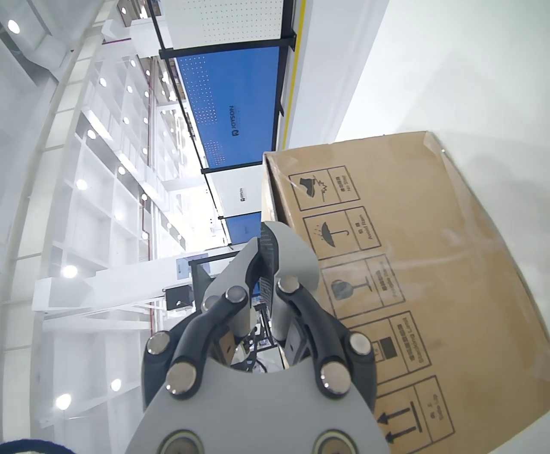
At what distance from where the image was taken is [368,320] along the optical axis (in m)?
0.12

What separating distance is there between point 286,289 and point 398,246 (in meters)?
0.10

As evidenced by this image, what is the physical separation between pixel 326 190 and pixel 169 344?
13.2cm

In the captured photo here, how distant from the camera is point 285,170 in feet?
0.53

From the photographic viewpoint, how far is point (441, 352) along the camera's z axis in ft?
0.38

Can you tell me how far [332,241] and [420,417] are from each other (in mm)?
106

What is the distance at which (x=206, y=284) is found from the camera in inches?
40.10

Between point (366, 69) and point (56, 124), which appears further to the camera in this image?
point (56, 124)

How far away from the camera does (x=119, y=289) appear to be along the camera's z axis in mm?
3434

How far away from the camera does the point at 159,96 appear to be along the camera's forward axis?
5.67m

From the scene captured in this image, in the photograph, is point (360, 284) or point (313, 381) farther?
point (360, 284)

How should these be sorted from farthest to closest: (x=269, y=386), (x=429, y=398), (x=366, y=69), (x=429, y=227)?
(x=366, y=69)
(x=429, y=227)
(x=429, y=398)
(x=269, y=386)

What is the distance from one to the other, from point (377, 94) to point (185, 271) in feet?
13.07

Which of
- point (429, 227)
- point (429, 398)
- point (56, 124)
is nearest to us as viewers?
point (429, 398)

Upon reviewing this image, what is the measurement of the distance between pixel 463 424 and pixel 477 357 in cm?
3.8

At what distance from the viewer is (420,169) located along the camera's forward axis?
0.17 m

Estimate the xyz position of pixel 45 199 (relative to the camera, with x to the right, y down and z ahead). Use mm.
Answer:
(-3008, -392, 2564)

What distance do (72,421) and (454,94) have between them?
451.7 centimetres

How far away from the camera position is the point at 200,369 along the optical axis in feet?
0.20

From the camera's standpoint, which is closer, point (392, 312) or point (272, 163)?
point (392, 312)

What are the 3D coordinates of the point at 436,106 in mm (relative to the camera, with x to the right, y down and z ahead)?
(153, -114, 180)

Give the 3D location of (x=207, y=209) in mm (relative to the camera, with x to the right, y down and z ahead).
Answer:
(-1869, -522, 6002)

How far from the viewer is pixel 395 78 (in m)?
0.21
